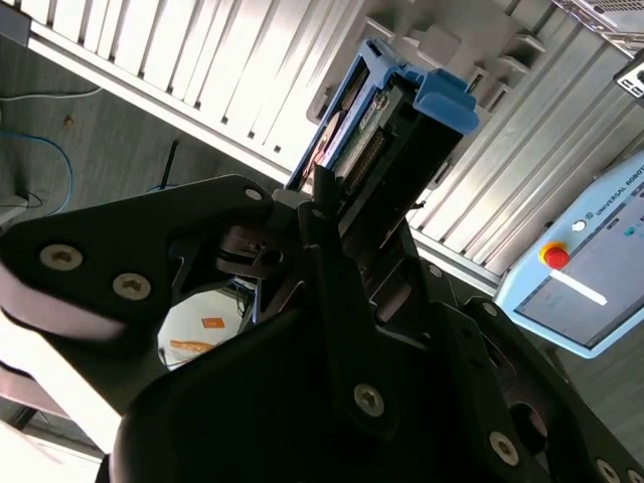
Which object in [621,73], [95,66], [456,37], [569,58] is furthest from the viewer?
[95,66]

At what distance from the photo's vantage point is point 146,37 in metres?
0.489

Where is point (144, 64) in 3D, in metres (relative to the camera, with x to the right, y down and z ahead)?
(-0.227, -0.225, 0.509)

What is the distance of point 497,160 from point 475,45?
0.150 m

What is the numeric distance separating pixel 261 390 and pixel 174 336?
1.775 m

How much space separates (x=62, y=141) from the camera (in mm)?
1448

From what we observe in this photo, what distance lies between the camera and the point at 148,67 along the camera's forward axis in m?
0.507

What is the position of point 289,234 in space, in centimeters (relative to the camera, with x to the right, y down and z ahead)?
(-0.9, -0.1, 11.4)

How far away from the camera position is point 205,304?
1.582 metres

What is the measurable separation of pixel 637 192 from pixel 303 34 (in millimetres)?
468

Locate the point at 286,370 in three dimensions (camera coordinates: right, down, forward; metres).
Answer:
(-0.006, 0.024, 0.073)

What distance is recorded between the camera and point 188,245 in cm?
9.5

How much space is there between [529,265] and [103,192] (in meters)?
1.522

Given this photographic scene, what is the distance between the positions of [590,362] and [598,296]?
1493 millimetres

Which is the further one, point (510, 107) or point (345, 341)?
point (510, 107)

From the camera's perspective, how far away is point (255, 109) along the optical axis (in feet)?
1.717

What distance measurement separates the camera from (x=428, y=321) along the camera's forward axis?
0.102 m

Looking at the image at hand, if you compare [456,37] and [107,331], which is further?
[456,37]

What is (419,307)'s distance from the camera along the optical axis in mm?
112

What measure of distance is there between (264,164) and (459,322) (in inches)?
19.36

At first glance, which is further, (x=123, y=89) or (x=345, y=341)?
(x=123, y=89)

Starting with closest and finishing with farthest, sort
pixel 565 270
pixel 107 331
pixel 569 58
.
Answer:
pixel 107 331, pixel 569 58, pixel 565 270

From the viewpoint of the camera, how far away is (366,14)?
1.488 ft
